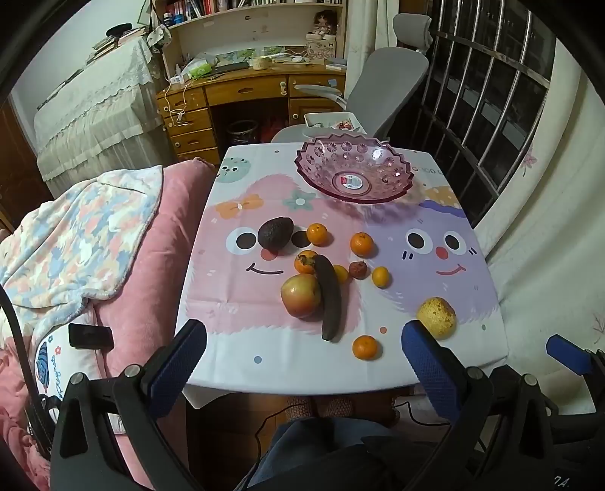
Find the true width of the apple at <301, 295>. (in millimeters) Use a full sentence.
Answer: The physical width of the apple at <301, 295> comes out to 60 mm.
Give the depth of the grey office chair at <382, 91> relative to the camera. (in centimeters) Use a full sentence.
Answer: The estimated depth of the grey office chair at <382, 91> from the camera is 68.5 cm.
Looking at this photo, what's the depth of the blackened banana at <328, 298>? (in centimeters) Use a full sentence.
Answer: From the lens, the blackened banana at <328, 298> is about 36.3 cm away.
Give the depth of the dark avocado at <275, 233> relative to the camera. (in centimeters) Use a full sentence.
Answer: The depth of the dark avocado at <275, 233> is 40.9 cm.
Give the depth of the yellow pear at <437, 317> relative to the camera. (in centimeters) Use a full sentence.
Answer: The distance from the camera to the yellow pear at <437, 317> is 31.6 cm.
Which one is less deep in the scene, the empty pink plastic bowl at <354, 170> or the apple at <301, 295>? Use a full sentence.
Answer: From the camera's viewpoint, the closer of the empty pink plastic bowl at <354, 170> and the apple at <301, 295> is the apple.
